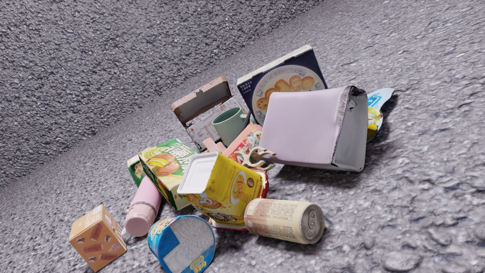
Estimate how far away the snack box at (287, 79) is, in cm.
79.2
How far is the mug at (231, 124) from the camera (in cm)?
88.8
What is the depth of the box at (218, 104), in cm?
102.2
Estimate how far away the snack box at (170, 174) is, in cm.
83.8
